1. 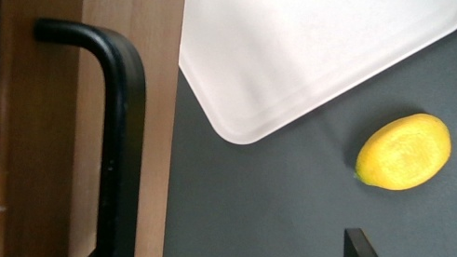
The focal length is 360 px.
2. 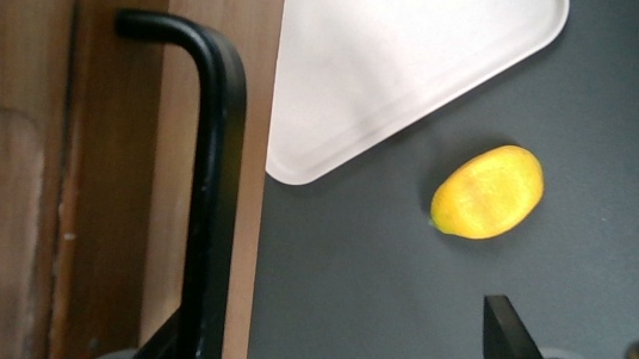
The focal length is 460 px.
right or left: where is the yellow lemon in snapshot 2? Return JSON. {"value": "right"}
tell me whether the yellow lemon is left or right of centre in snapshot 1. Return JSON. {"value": "right"}
